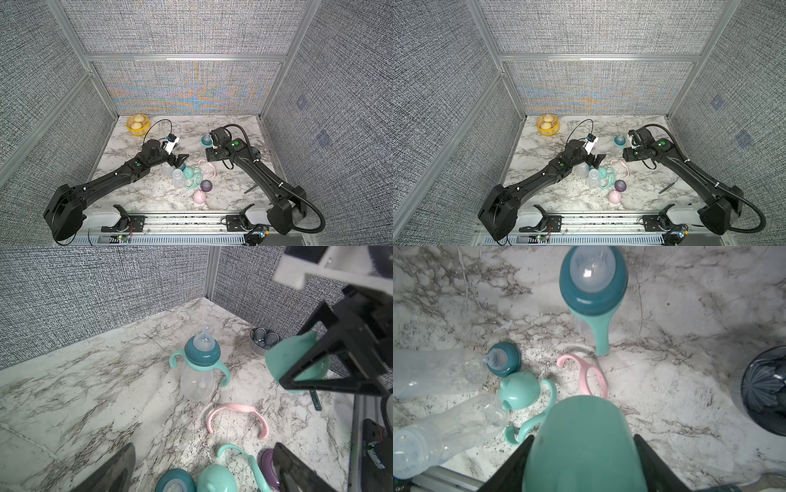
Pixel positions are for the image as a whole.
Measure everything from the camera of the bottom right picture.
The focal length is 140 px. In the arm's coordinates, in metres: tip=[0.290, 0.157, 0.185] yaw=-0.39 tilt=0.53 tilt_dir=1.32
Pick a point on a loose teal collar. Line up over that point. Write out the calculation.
Loose teal collar: pixel (503, 358)
Spot straight below the gripper: (593, 399)
Gap right in the image ≈ -0.169 m
Gap up in the image ≈ 0.071 m
Image right, in the arm's axes = (cos(yaw), sin(yaw)) = (cos(-0.39), sin(-0.39)) = (0.925, -0.380)
Image up, in the arm's axes = (-sin(yaw), cos(yaw)) = (0.380, 0.925)
Move = gap right * image right + gap up * image up = -0.169 * (0.925, -0.380) + 0.071 * (0.380, 0.925) = (-0.129, 0.130) m
Goal = tip + move = (0.290, 0.157) + (-0.129, 0.130) = (0.161, 0.287) m
Length of the move = sqrt((-0.129)^2 + 0.130^2) = 0.183 m
Lined up before moving (within 0.02 m)? 0.183 >= 0.02, so no
